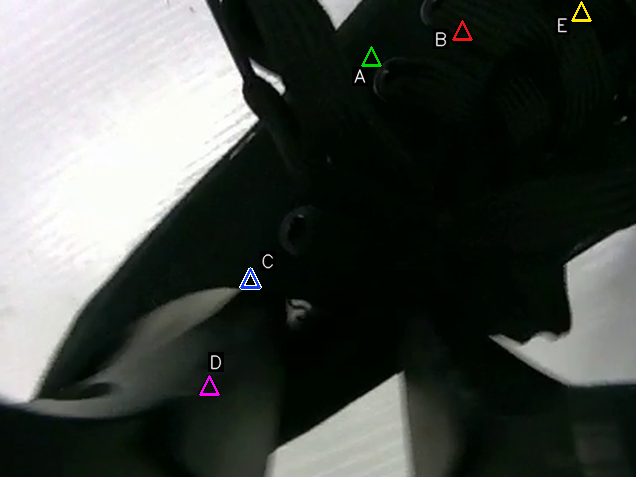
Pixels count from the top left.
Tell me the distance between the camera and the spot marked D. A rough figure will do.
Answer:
Approx. 80 mm
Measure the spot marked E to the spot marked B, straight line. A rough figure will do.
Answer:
Approx. 24 mm
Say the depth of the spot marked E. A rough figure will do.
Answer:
Approx. 114 mm
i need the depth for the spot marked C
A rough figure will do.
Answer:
Approx. 128 mm
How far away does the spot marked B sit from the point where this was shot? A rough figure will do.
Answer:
Approx. 114 mm
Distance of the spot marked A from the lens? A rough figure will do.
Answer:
Approx. 120 mm
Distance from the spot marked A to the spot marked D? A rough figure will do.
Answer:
Approx. 73 mm
